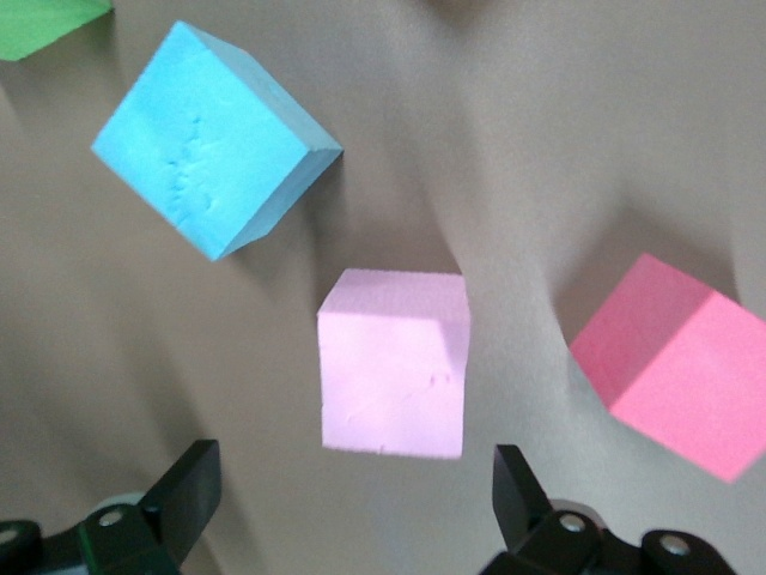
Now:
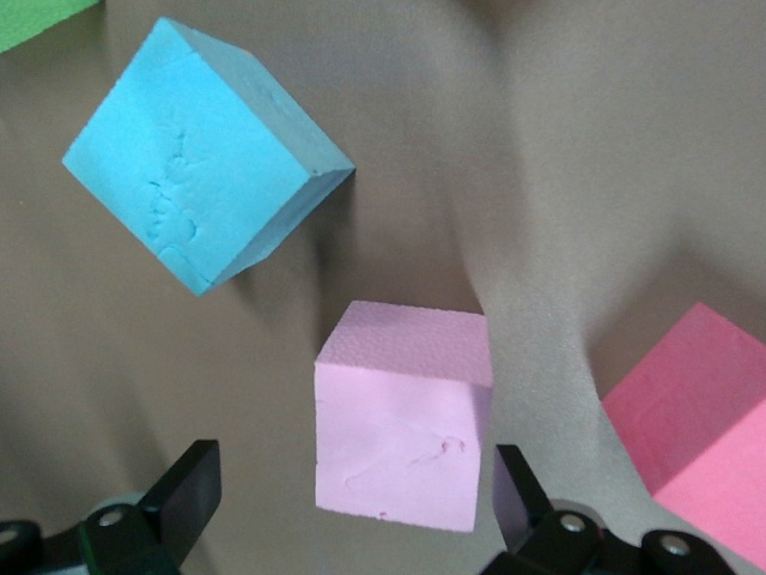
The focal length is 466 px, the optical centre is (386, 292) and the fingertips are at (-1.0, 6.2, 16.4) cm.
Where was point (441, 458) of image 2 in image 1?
[430, 391]
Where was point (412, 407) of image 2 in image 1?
[403, 347]
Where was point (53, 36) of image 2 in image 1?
[65, 44]
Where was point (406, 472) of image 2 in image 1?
[401, 407]
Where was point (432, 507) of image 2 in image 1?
[425, 436]
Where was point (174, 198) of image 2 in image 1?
[191, 175]
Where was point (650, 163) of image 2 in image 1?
[595, 134]
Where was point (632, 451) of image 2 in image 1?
[594, 380]
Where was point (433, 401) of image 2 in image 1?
[422, 341]
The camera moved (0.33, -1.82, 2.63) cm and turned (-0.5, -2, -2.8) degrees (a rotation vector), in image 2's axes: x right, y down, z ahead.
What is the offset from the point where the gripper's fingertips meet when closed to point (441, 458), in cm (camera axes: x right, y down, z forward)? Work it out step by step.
In image 1: (430, 391)
Lens distortion: small
With the camera's turn undone = (430, 391) rotated by (0.5, 2, 2.8) degrees = (442, 390)
Parallax in y = 390 − 458 = -68 px
Pixels from centre = 390 − 292 = 98 px
Depth = (focal length × move down − pixels from centre × move ahead) ÷ parallax = (466 × (-1.82) − 98 × 2.63) ÷ (-68) = (-848.12 − 257.74) ÷ (-68) = -1105.86 ÷ (-68) = 16.3 cm
Right of the camera = (x − centre x) × depth ÷ focal length = (441 − 386) × 16.3 ÷ 466 = 1.9 cm
Down from the camera = (y − centre y) × depth ÷ focal length = (458 − 292) × 16.3 ÷ 466 = 5.8 cm
From the fingertips = (right, down, depth) − fingertips = (1.9, 5.8, 16.3) − (-1.0, 6.2, 16.4) = (2.9, -0.4, -0.1) cm
Is that point where the fingertips would close? maybe
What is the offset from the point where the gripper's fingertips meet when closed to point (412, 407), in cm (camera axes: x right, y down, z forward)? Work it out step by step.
In image 1: (403, 347)
Lens distortion: small
With the camera's turn undone = (403, 347) rotated by (0.5, 2, 2.8) degrees = (417, 344)
Parallax in y = 344 − 407 = -63 px
Pixels from centre = 344 − 292 = 52 px
Depth = (focal length × move down − pixels from centre × move ahead) ÷ parallax = (466 × (-1.82) − 52 × 2.63) ÷ (-63) = (-848.12 − 136.76) ÷ (-63) = -984.88 ÷ (-63) = 15.6 cm
Right of the camera = (x − centre x) × depth ÷ focal length = (412 − 386) × 15.6 ÷ 466 = 0.9 cm
Down from the camera = (y − centre y) × depth ÷ focal length = (407 − 292) × 15.6 ÷ 466 = 3.8 cm
From the fingertips = (right, down, depth) − fingertips = (0.9, 3.8, 15.6) − (-1.0, 6.2, 16.4) = (1.9, -2.4, -0.8) cm
Is that point where the fingertips would close? no
